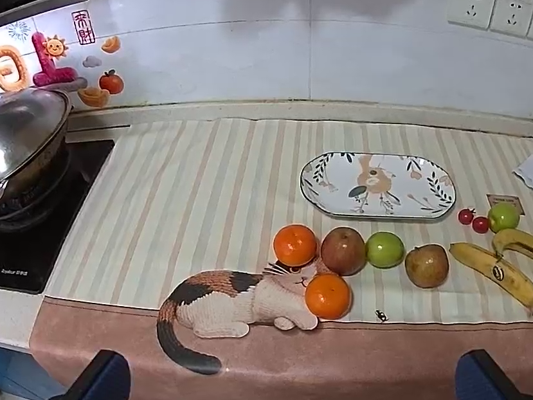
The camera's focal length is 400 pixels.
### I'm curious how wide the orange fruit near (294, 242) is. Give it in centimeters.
I'd estimate 6.5cm.

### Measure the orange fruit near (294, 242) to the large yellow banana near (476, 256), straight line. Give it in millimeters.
Straight line: 290mm.

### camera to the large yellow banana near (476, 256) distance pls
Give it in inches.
22.8in, roughly.

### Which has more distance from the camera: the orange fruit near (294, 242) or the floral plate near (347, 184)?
The floral plate is more distant.

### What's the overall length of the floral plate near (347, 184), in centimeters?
Roughly 28.1cm at its longest.

